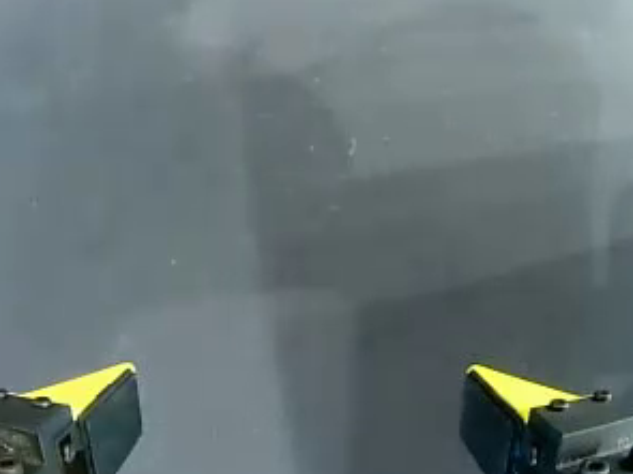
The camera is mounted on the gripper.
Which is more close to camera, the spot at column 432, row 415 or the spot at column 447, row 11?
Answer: The spot at column 432, row 415.
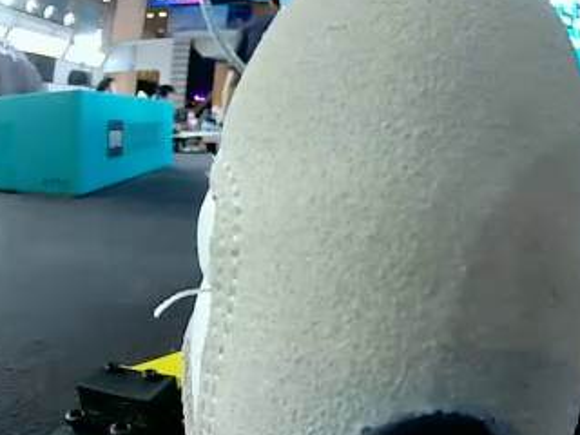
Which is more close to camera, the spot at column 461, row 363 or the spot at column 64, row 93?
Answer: The spot at column 461, row 363.
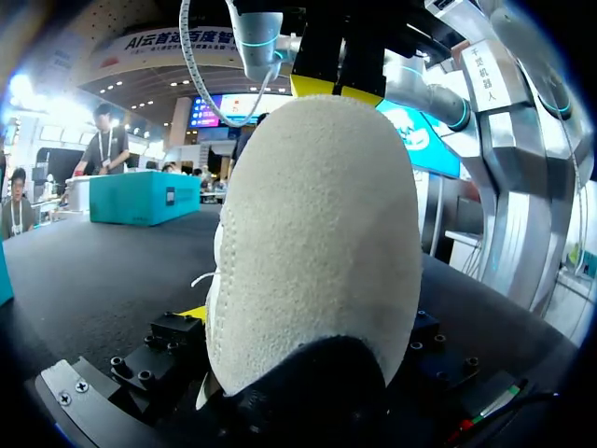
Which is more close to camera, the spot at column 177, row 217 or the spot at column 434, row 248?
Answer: The spot at column 177, row 217.
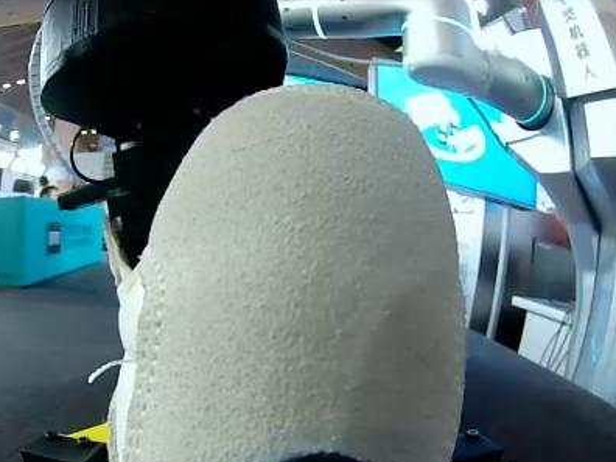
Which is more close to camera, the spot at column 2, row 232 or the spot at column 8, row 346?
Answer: The spot at column 8, row 346.
